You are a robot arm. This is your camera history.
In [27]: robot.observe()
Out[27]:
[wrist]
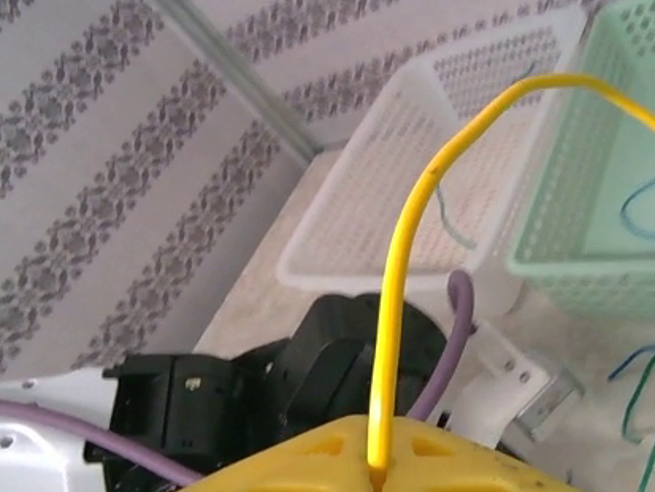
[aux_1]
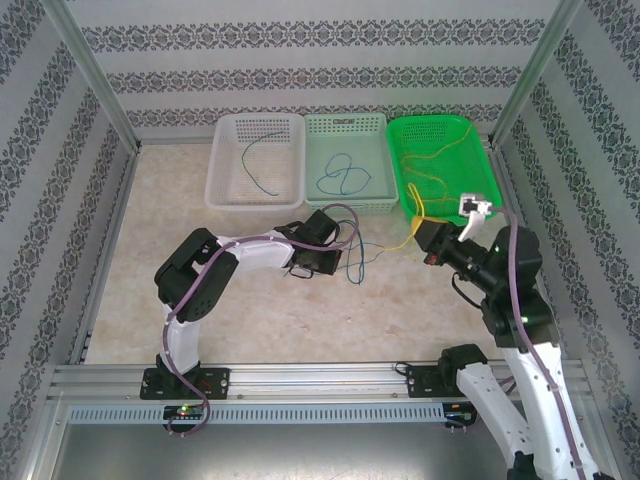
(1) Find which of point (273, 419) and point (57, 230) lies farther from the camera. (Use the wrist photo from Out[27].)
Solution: Point (57, 230)
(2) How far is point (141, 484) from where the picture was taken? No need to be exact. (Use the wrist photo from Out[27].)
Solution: 295 mm
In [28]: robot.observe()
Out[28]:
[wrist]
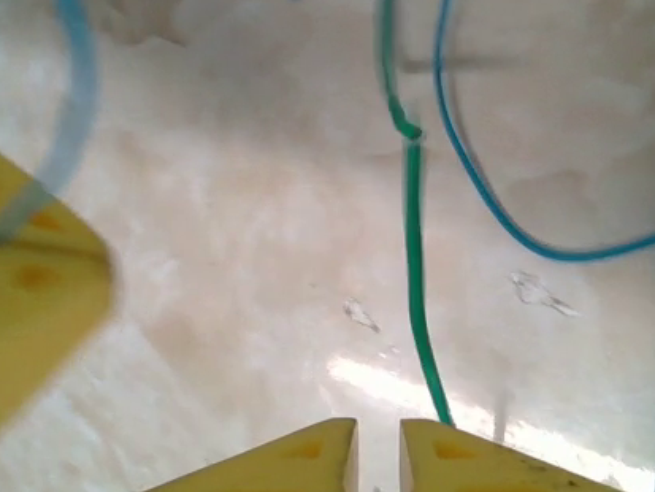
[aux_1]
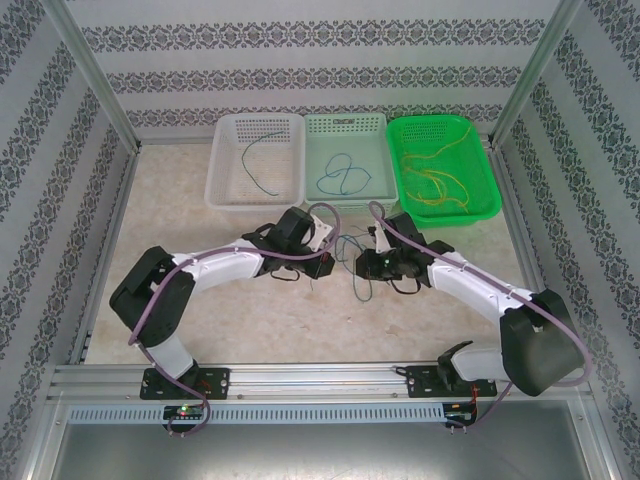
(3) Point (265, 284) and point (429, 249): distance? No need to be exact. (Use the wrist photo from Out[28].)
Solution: 58 mm
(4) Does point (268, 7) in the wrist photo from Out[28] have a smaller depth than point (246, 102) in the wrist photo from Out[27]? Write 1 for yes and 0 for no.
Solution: 1
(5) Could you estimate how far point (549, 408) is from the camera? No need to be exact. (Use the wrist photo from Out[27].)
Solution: 340 mm
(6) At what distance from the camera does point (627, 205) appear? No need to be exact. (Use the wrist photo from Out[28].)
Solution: 134 mm
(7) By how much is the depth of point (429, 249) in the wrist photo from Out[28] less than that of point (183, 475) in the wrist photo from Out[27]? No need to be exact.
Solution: 111 mm
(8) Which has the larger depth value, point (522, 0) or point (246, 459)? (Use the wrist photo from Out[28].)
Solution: Point (522, 0)
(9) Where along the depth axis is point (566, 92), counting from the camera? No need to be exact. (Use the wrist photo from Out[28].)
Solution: 139 mm
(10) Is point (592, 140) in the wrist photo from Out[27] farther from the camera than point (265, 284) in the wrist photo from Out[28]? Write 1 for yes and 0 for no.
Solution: 1
